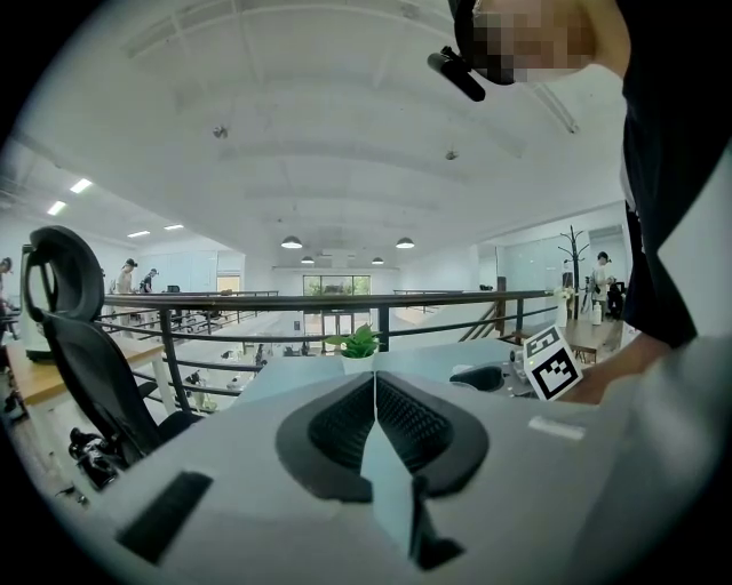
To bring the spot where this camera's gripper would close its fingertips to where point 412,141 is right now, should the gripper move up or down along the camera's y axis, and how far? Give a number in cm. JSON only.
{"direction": "up", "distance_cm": 275.7}

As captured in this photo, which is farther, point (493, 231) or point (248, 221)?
point (248, 221)

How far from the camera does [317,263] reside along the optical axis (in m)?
6.345

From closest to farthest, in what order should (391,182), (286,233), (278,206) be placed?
(391,182) → (278,206) → (286,233)

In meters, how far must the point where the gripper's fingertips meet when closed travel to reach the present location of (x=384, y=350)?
0.939

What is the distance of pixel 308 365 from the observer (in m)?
0.652

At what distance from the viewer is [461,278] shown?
442.0cm

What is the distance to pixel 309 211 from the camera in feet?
16.211

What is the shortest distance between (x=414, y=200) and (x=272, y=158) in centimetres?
375.6

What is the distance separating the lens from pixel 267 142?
2.236 meters

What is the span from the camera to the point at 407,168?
10.899 ft

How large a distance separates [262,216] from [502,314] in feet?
23.189

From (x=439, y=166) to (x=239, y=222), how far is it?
5378 millimetres

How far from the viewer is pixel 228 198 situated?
3.214 m

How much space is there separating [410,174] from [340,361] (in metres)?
4.216

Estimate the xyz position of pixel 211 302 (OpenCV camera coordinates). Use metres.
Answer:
(-0.899, 0.077, 0.762)

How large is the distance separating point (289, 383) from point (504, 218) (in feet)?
14.302

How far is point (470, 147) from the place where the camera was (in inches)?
97.71

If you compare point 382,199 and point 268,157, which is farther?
point 382,199

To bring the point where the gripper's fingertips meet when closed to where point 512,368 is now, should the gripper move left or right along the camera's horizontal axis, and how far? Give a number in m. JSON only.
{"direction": "right", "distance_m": 0.216}

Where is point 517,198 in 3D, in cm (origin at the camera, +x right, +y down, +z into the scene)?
(294.6, -182.7, 260.8)

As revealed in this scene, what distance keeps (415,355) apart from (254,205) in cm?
548.7

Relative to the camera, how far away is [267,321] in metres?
5.123

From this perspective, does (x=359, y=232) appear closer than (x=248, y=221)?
No

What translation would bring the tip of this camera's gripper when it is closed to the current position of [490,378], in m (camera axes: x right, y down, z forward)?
(0.202, 0.107, 0.139)

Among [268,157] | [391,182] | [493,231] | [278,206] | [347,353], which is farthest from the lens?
[278,206]

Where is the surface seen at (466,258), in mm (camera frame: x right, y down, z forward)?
(2564, -810, 4286)
